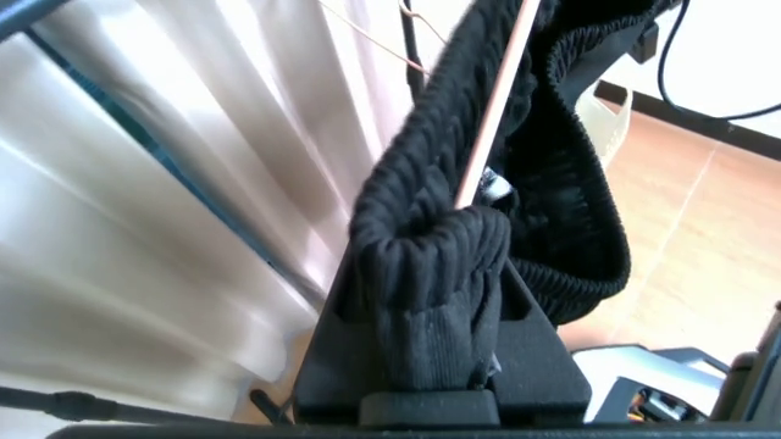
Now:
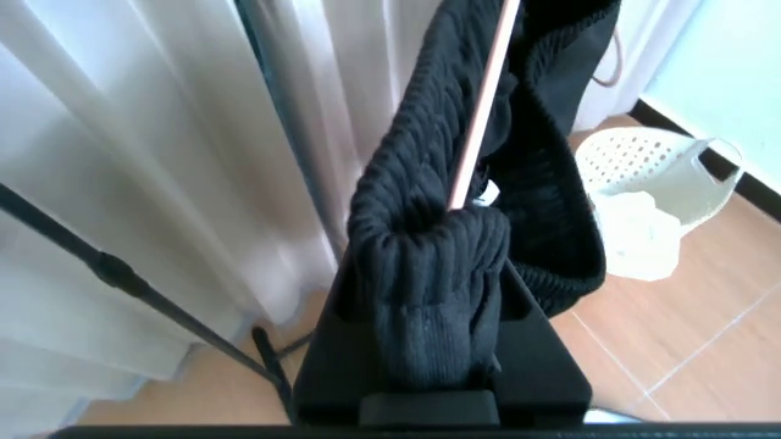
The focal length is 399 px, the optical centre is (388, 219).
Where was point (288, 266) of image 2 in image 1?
[262, 323]
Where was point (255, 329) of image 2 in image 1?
[252, 393]
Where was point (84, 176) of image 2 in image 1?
[20, 319]
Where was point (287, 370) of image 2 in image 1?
hidden
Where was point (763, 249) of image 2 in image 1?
[677, 157]
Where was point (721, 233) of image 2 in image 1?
[640, 154]
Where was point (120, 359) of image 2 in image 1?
out of view
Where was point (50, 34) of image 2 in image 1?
out of view
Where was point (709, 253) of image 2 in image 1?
[636, 175]
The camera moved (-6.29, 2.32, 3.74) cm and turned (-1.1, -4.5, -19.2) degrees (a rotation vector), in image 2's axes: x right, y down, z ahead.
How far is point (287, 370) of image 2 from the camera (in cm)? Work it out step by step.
In image 1: hidden, so can't triangulate
Depth by eye ≈ 120.1 cm
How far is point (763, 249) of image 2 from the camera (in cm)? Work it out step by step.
In image 1: (677, 157)
Lens distortion: small
Corrected for the turn = (677, 157) rotated by (1.1, 4.5, 19.2) degrees = (734, 256)
Parallax in x = 734 - 763 = -29 px
Pixels from centre = 734 - 388 = 346 px
Depth = (focal length * move right - pixels from centre * move ahead) / parallax = (399 * (-6.29) - 346 * 3.74) / (-29) = (-2509.71 - 1294.04) / (-29) = -3803.75 / (-29) = 131.2 cm
